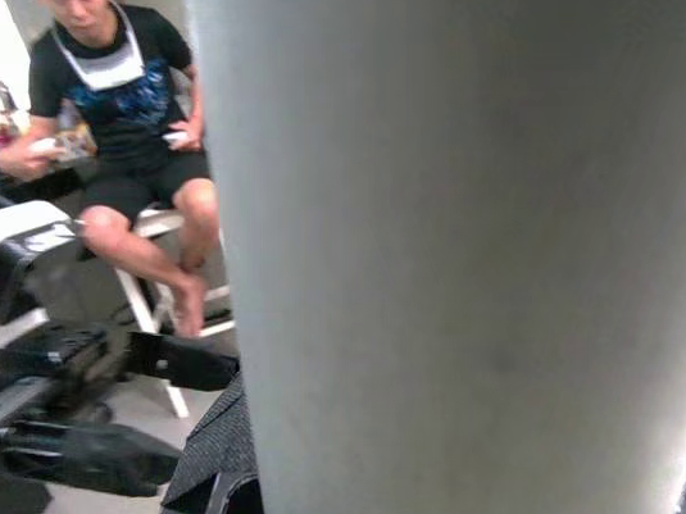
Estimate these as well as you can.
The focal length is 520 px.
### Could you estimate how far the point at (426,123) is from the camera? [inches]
1.6 in.

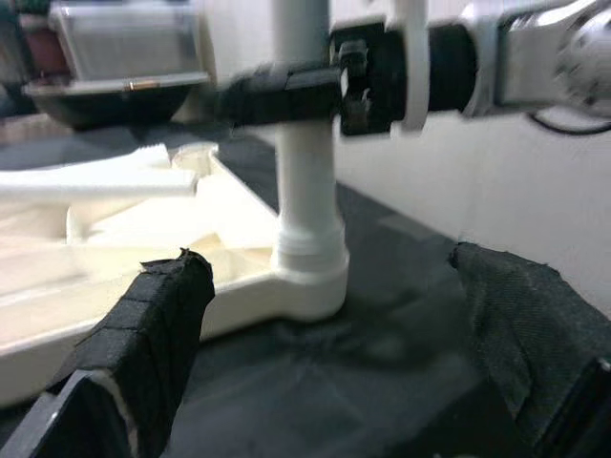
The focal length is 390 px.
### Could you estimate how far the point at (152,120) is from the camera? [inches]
34.2 in.

